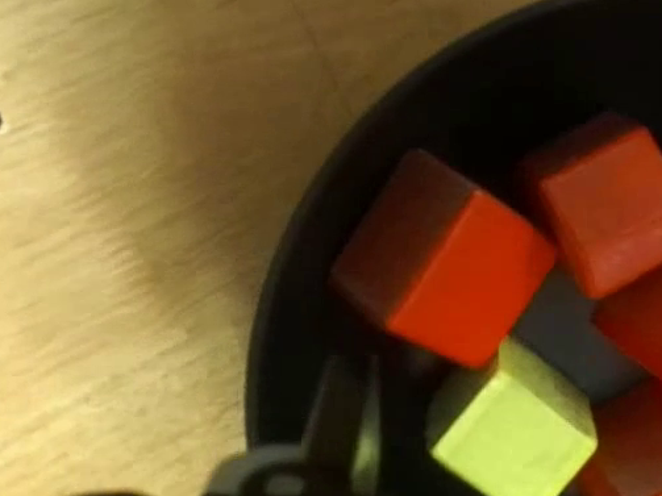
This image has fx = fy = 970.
Question: How wide do my fingers need to spread to hold the yellow five-sided block near (513, 438)? Report lengths in cm.
Answer: 4 cm

Question: Give me the width of the red many-sided block near (444, 265), please. Report lengths in cm.
Answer: 4 cm

